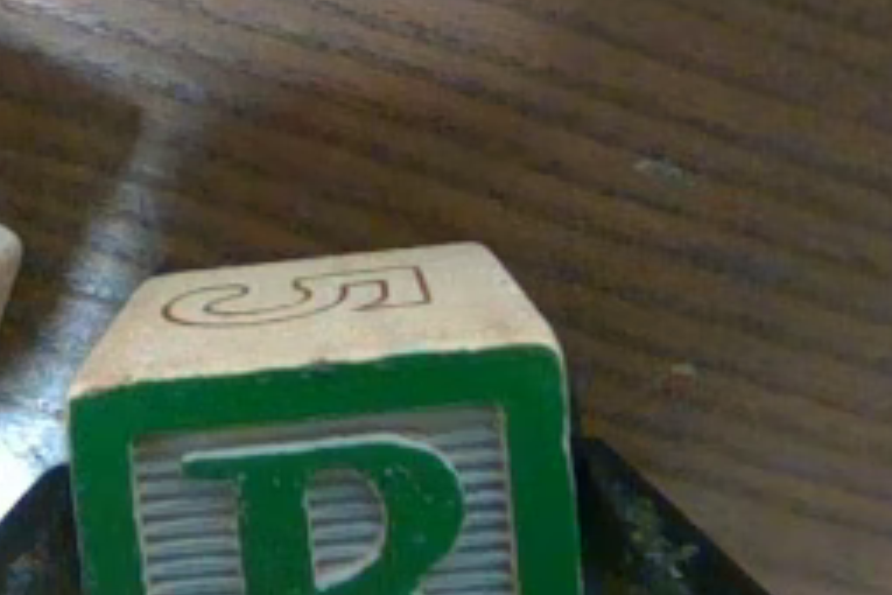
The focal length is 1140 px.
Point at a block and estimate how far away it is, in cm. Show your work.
Location: (320, 425)
Opposite edges: (81, 543), (572, 504)
Size in the image = sqrt((572 - 81)^2 + (543 - 504)^2) = 493 px
Actual size: about 2.9 cm
Distance from the camera = focal length * actual size / size in the image = 1140 * 2.9 / 493 = 6.7 cm
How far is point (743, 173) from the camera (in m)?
0.096
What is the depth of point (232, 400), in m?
0.067
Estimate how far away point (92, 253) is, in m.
0.097
